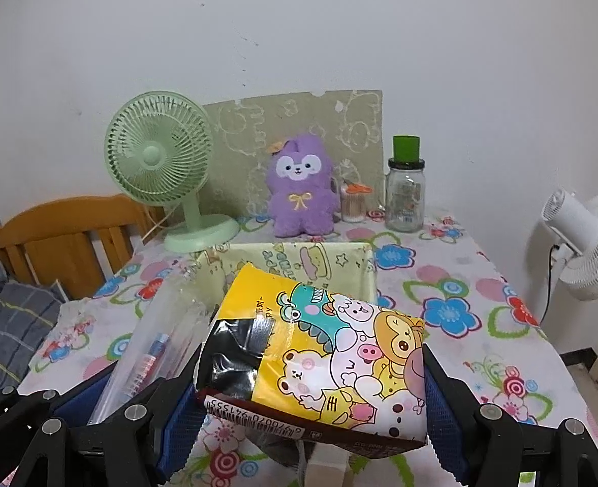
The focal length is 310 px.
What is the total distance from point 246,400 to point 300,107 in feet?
2.176

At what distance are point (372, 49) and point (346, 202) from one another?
350mm

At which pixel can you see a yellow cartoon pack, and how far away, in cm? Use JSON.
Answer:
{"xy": [331, 356], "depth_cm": 8.7}

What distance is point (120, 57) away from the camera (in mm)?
600

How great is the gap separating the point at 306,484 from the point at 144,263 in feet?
1.736

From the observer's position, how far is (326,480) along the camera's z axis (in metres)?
0.177

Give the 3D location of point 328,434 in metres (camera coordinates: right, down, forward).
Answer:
(0.008, 0.054, 0.077)

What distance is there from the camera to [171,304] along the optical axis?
13.7cm

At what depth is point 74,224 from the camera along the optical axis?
77.3 cm

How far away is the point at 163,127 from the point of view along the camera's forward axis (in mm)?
470

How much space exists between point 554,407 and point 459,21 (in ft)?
2.453

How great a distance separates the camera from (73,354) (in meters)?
0.341

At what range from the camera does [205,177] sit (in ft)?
1.780

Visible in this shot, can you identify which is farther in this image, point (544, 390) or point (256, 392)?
point (544, 390)

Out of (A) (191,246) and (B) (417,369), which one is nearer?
(B) (417,369)

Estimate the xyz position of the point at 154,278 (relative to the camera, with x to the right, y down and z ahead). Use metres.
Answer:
(-0.260, 0.059, 0.519)

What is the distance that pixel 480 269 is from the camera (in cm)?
44.3

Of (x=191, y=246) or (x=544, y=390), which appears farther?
(x=191, y=246)
